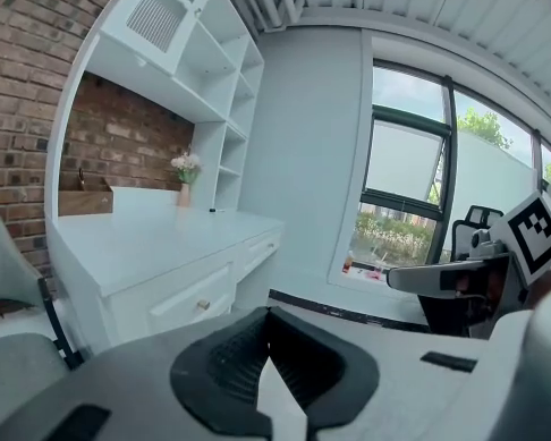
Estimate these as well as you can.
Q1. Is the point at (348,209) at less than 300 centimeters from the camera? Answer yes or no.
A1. Yes

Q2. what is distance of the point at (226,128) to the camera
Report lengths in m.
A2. Depth: 0.865 meters.

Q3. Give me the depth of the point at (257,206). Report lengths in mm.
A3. Roughly 1420 millimeters.

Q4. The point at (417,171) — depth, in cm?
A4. Around 143.9 centimeters.

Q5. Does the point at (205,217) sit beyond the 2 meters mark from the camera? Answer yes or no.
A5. No

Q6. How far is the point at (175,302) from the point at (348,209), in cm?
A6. Somewhere around 129.3 centimeters.

